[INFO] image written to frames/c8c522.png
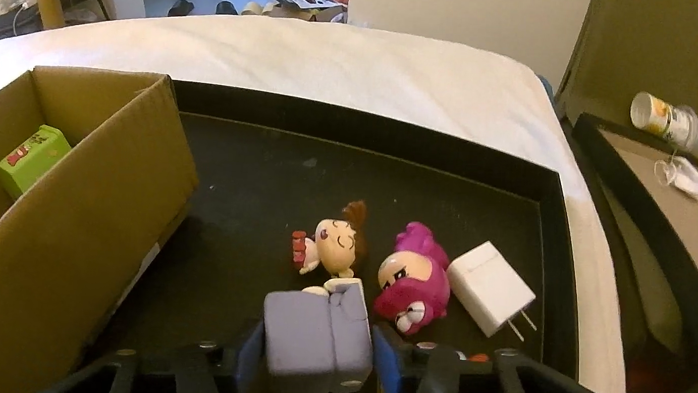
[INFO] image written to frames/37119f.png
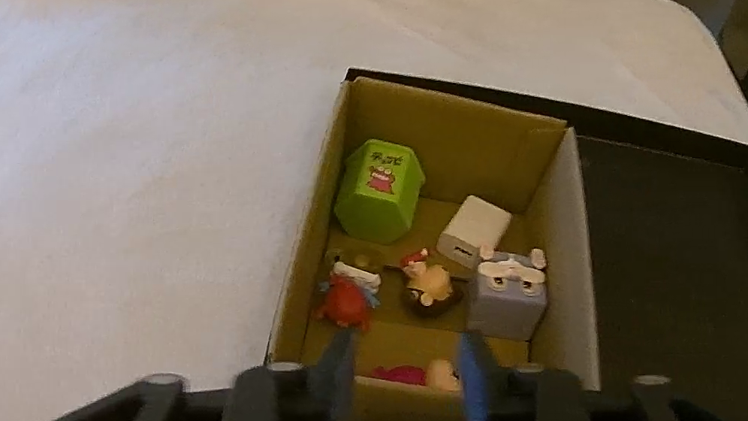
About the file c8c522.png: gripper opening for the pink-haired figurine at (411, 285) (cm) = 4
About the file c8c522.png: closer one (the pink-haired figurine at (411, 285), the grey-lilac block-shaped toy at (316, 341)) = grey-lilac block-shaped toy
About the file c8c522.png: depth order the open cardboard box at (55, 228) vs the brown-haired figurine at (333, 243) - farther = brown-haired figurine
